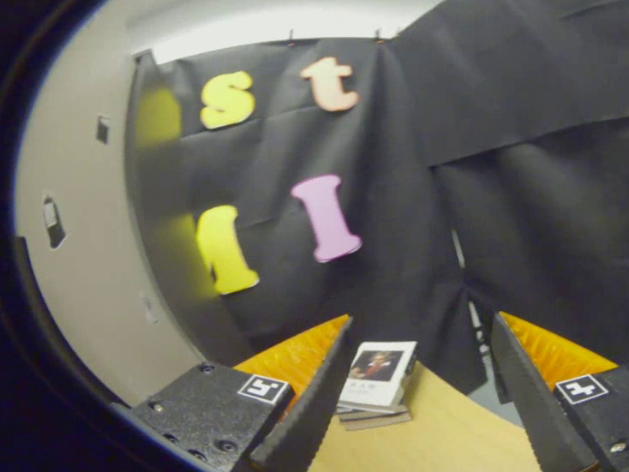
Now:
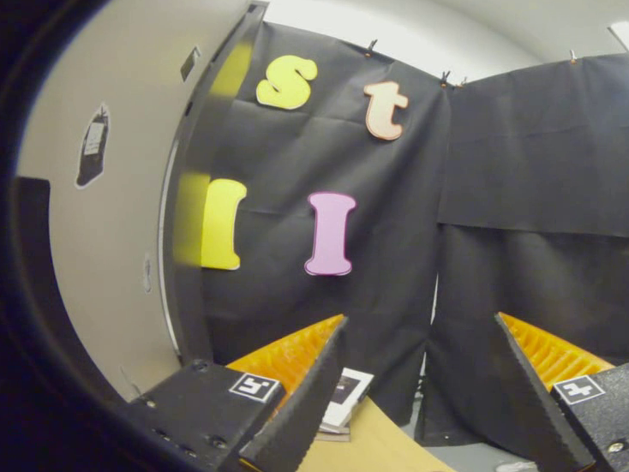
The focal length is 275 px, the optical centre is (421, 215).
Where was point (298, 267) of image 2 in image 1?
[310, 259]
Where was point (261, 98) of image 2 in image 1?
[210, 124]
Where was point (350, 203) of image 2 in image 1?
[334, 180]
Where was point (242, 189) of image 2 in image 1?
[232, 210]
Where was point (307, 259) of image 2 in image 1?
[315, 249]
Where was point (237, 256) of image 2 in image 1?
[253, 272]
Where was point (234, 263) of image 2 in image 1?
[253, 279]
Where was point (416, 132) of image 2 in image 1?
[372, 92]
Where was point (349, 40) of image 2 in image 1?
[266, 40]
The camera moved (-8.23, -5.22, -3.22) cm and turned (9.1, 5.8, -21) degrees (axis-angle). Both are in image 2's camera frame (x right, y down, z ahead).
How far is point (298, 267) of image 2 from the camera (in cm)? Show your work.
Match in image 1: (310, 259)
Lens distortion: too large to triangulate
Depth by eye ≈ 70.4 cm
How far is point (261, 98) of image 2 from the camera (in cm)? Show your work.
Match in image 1: (210, 124)
Lens distortion: too large to triangulate
Depth by eye ≈ 61.5 cm
